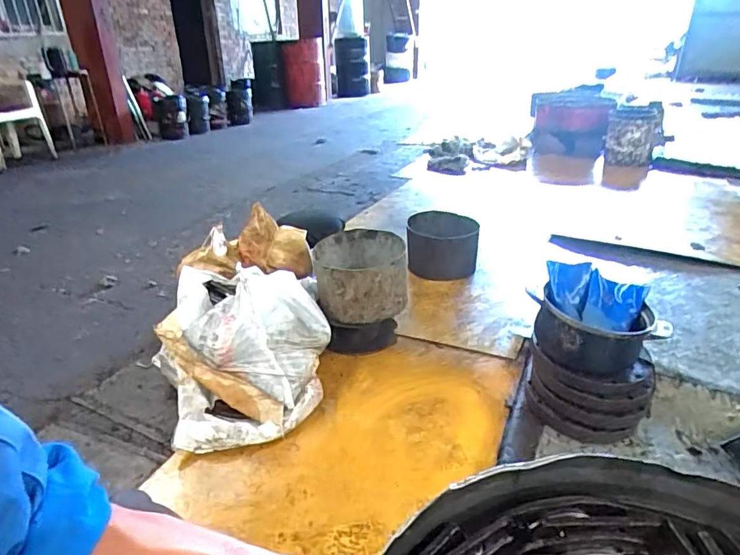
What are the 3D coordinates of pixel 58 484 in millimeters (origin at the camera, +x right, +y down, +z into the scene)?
(-191, 127, 299)

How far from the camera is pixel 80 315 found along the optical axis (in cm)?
167.7

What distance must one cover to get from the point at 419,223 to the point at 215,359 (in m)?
0.977

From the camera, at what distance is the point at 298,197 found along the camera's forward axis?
2743 mm

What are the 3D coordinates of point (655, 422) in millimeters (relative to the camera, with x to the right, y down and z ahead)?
(645, 329, 1137)

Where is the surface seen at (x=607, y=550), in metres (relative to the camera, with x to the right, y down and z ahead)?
(0.253, 0.292, 0.535)

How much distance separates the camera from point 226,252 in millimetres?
1470

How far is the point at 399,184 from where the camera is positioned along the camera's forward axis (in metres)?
2.879

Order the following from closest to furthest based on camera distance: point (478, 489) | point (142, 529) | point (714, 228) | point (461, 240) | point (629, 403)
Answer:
point (142, 529)
point (478, 489)
point (629, 403)
point (461, 240)
point (714, 228)

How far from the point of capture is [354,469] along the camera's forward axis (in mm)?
1098

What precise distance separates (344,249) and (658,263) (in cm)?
123.0

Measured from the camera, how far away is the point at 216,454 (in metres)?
1.128

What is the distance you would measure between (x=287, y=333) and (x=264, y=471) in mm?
356

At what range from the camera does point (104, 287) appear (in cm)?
176.6

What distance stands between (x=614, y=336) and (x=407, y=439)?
20.27 inches

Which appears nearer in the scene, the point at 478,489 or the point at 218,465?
the point at 478,489

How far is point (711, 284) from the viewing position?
1.774 m

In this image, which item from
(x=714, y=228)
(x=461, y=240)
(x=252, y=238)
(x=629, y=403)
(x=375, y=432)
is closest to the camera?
(x=629, y=403)

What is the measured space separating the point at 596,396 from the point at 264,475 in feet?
2.478

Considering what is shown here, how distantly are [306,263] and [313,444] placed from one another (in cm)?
57.6

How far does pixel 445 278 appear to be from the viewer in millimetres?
1930

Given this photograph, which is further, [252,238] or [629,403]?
[252,238]
